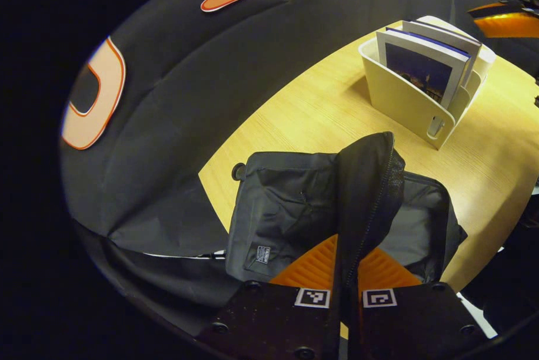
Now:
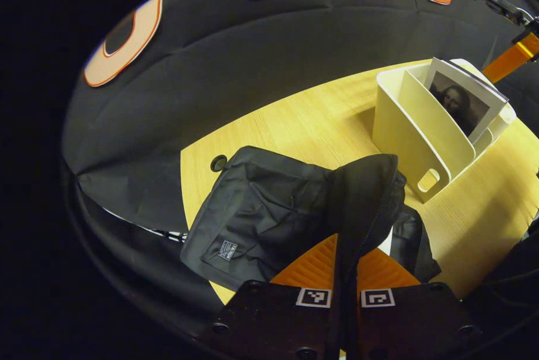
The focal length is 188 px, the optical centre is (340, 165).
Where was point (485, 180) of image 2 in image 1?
[487, 119]
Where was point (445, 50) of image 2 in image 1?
[410, 10]
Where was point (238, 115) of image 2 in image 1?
[239, 121]
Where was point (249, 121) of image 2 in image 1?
[252, 124]
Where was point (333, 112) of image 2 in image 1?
[328, 91]
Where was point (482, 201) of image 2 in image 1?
[492, 137]
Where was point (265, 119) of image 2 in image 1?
[267, 117]
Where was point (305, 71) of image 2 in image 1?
[287, 63]
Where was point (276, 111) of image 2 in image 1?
[274, 106]
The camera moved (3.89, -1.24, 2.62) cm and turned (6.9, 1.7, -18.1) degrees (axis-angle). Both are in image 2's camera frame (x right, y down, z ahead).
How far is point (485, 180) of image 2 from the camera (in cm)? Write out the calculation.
Same point in image 1: (487, 119)
Lens distortion: too large to triangulate
Depth by eye ≈ 40.5 cm
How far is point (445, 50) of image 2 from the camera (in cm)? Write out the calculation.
Same point in image 1: (410, 10)
Lens distortion: too large to triangulate
Depth by eye ≈ 55.8 cm
